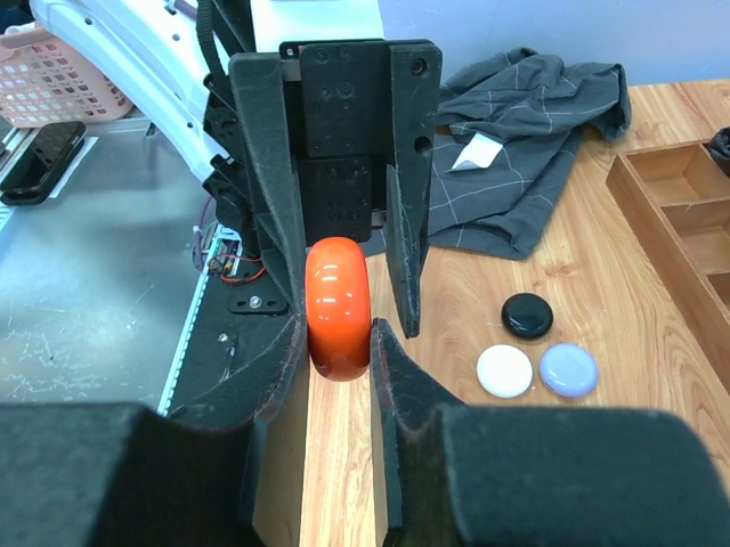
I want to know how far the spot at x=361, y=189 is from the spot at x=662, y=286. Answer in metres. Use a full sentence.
In the real scene, the spot at x=361, y=189 and the spot at x=662, y=286 are separated by 0.386 m, point to point.

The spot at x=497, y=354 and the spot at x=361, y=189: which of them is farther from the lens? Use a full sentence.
In this photo, of the spot at x=497, y=354 and the spot at x=361, y=189, the more distant one is the spot at x=497, y=354.

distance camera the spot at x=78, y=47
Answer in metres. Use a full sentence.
The estimated depth of the spot at x=78, y=47 from the camera is 0.374 m.

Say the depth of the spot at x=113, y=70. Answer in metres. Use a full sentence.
The spot at x=113, y=70 sits 0.378 m from the camera.

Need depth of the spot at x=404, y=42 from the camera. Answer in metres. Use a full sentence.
The distance between the lens and the spot at x=404, y=42 is 0.189 m.

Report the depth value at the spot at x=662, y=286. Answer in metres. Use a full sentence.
The spot at x=662, y=286 lies at roughly 0.450 m from the camera.

